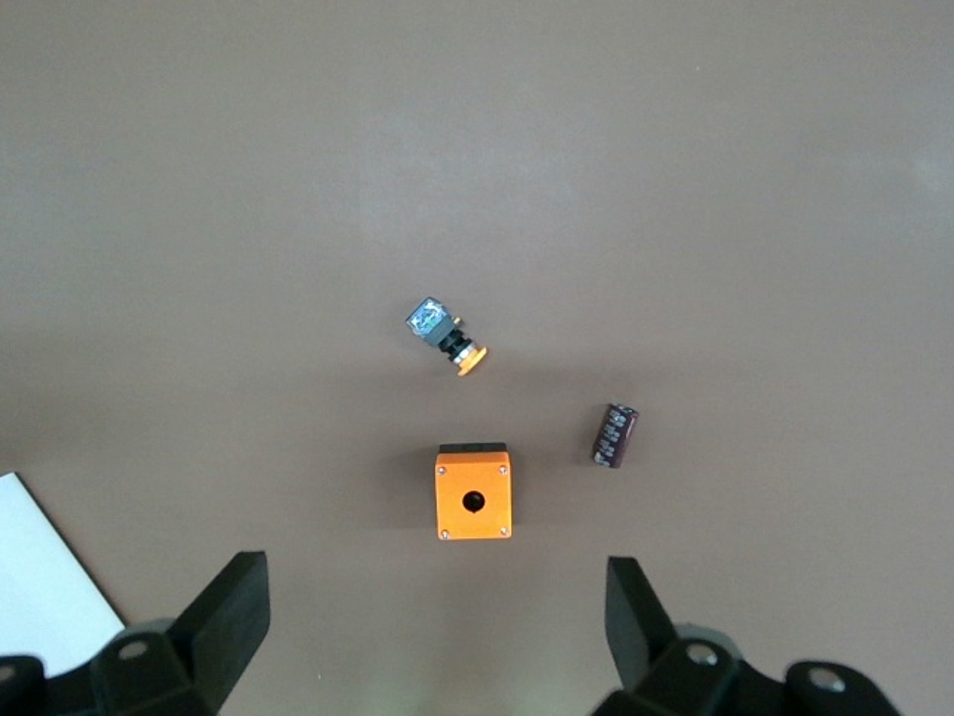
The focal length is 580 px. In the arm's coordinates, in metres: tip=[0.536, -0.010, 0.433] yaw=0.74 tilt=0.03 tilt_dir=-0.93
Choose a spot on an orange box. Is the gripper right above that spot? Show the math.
Orange box: pixel (471, 470)
Where the gripper would land: (466, 362)
Offset right in the image ≈ 0.004 m
Offset up in the image ≈ -0.101 m
Image right, in the arm's axes = (cos(yaw), sin(yaw)) = (cos(0.74), sin(0.74)) = (0.738, 0.674)
Image up, in the arm's axes = (-sin(yaw), cos(yaw)) = (-0.674, 0.738)
Move = offset right × image right + offset up × image up = 0.004 × (0.738, 0.674) + (-0.101) × (-0.674, 0.738) = (0.071, -0.072) m
New position = tip + move = (0.536, -0.010) + (0.071, -0.072) = (0.607, -0.082) m
Distance to move = √(0.071² + (-0.072)²) = 0.101 m
Lined up (within 0.02 m)? 0.101 ≥ 0.02, so no
